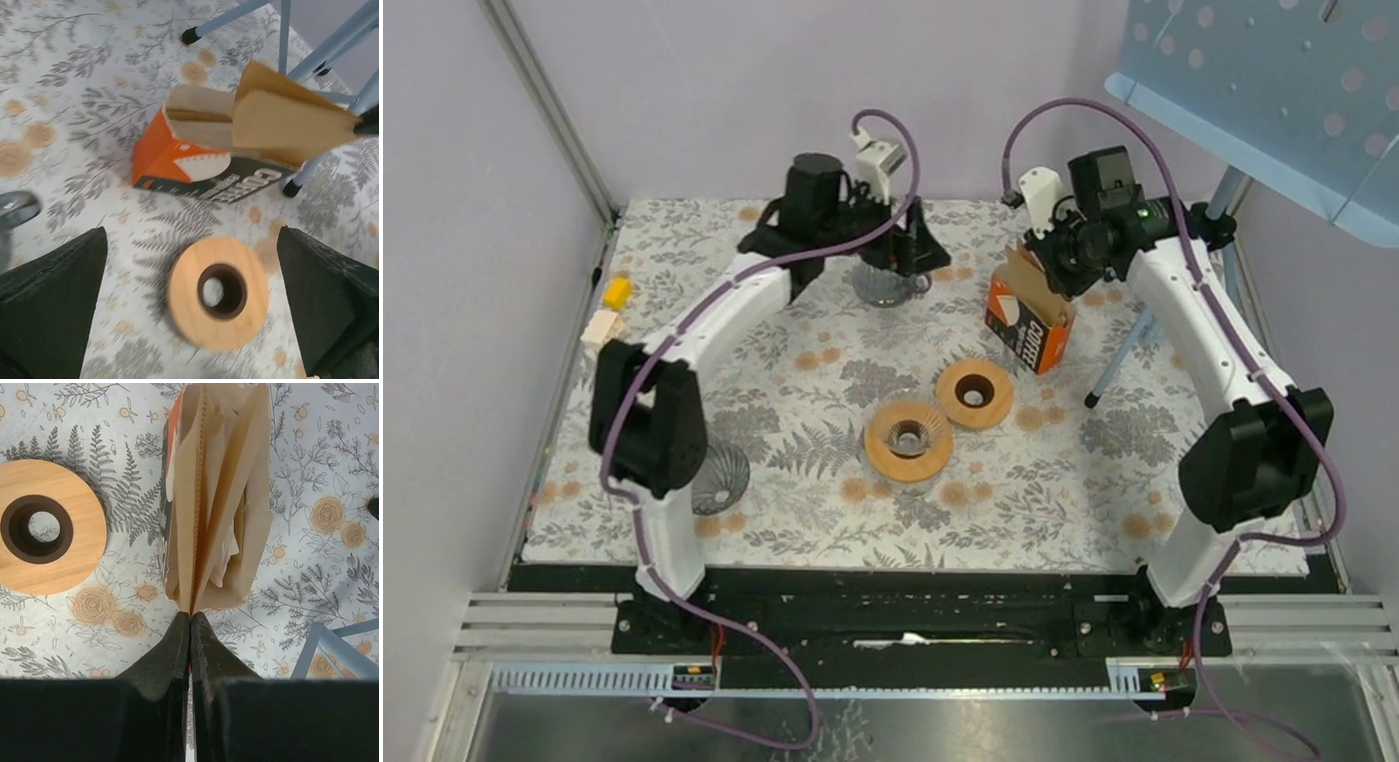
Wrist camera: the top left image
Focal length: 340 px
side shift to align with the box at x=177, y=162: Left 1.7 cm.
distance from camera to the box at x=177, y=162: 31.6 cm.
